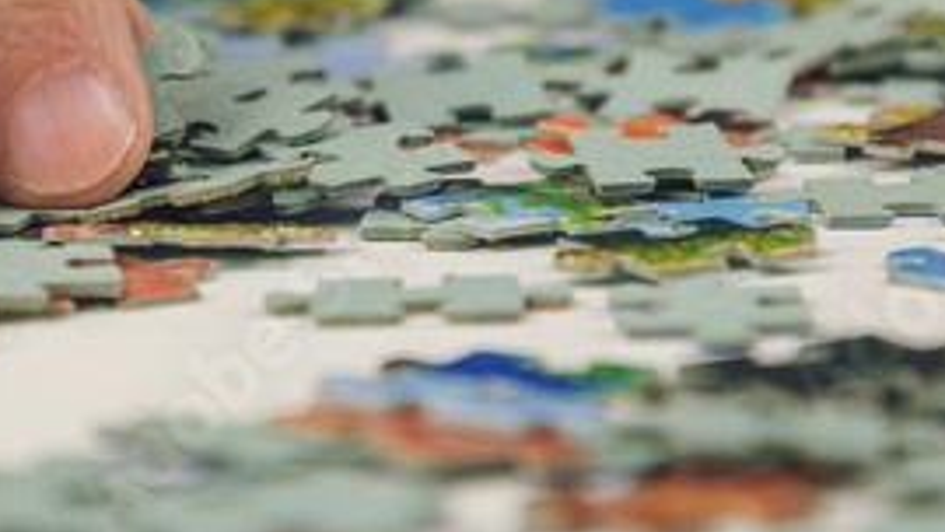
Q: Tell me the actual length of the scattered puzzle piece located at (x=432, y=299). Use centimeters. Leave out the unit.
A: 2.5
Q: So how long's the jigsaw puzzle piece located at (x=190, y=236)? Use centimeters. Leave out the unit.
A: 2.6
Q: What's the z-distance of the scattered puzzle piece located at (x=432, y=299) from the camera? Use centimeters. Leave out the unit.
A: 24.6
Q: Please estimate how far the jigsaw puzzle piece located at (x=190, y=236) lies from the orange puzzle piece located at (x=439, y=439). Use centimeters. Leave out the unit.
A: 4.9
